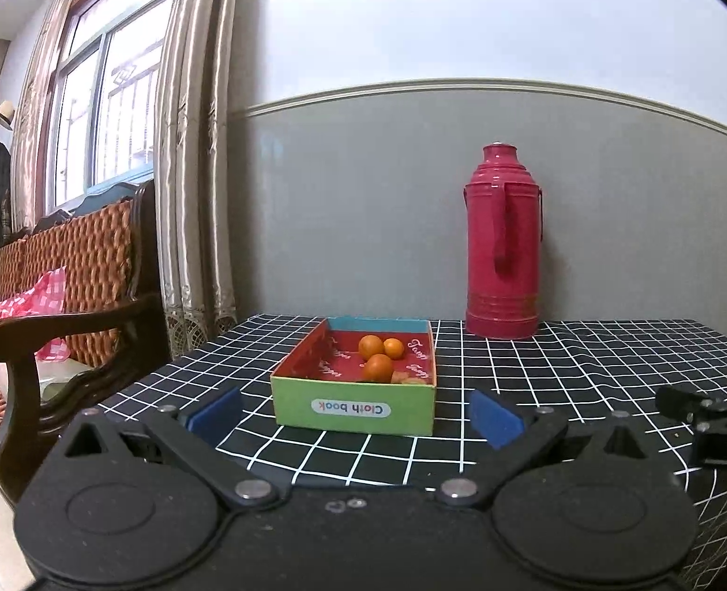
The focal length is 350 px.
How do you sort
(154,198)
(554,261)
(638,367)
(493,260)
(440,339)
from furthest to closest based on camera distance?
(154,198), (554,261), (440,339), (493,260), (638,367)

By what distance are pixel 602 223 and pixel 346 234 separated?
0.597 meters

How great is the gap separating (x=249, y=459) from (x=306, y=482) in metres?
0.065

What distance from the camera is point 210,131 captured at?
736mm

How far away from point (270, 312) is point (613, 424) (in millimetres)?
863

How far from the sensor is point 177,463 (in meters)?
0.067

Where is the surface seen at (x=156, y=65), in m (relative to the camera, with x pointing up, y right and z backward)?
(0.999, -0.878, -1.062)

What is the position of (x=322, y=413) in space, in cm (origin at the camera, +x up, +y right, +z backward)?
(-11.7, -4.0, -33.2)

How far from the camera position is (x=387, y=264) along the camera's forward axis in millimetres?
785

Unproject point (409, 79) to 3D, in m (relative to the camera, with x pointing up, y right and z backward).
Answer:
(0.512, 0.111, -0.710)

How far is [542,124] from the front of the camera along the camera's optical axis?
2.103 ft

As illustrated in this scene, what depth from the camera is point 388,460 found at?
0.948ft

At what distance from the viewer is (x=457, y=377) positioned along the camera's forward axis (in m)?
0.458

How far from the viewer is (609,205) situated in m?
0.630

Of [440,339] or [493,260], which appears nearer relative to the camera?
[493,260]

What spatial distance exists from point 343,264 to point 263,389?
436 mm

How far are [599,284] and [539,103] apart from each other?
0.432 metres

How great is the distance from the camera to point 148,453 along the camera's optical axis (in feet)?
0.246

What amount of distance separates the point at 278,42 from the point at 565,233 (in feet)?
2.932

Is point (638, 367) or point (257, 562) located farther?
point (638, 367)

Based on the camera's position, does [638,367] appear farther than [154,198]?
No

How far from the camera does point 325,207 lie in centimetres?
80.1

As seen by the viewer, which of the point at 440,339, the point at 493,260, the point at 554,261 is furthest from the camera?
the point at 554,261
